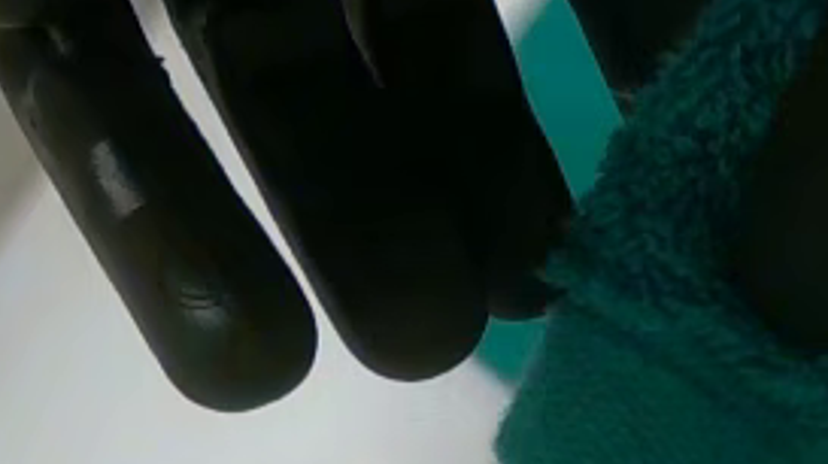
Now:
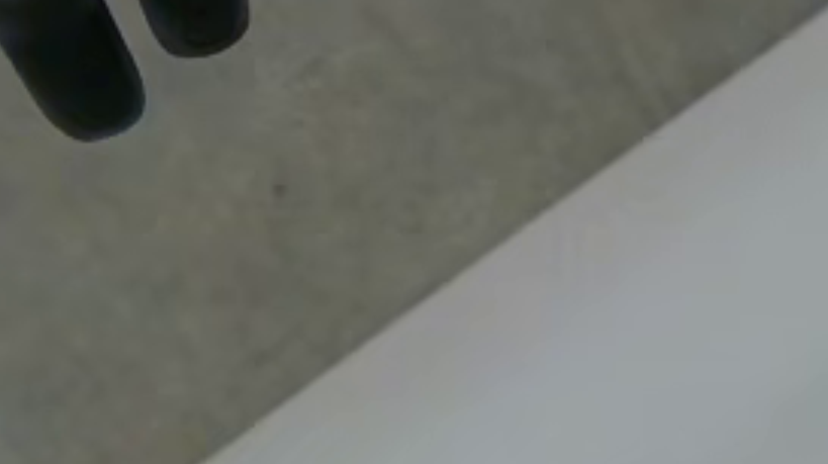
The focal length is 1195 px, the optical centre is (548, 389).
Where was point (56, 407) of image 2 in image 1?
out of view
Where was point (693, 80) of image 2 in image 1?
out of view
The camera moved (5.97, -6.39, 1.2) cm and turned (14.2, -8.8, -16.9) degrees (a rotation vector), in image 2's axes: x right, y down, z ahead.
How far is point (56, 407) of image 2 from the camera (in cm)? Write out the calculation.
Match in image 1: out of view, so can't triangulate
Depth: about 66.4 cm
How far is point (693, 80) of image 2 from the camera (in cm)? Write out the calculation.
Match in image 1: out of view, so can't triangulate
Depth: about 70.6 cm
